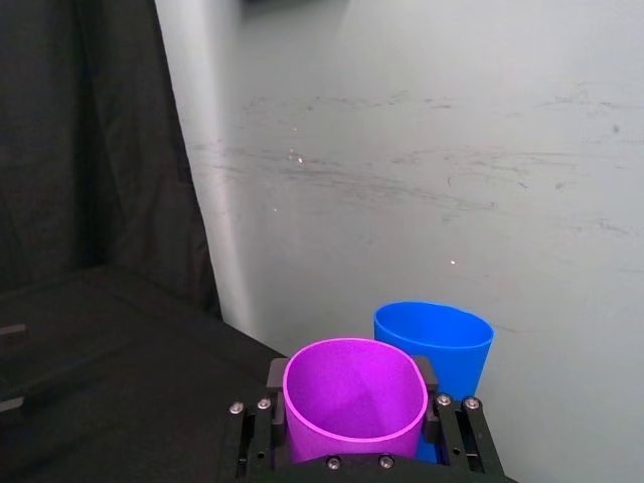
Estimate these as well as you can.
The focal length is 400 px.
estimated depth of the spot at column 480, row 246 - 23.3 inches
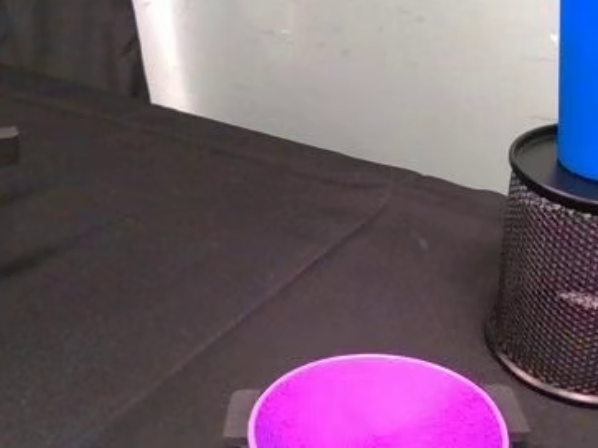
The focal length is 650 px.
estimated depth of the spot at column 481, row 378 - 11.6 inches
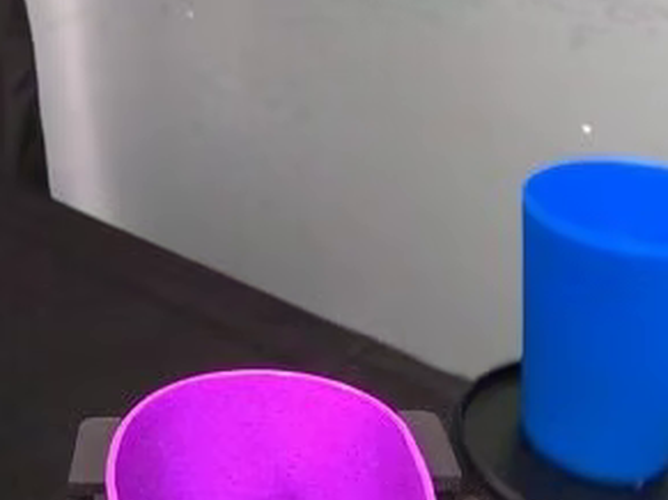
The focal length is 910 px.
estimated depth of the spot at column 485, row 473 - 11.3 inches
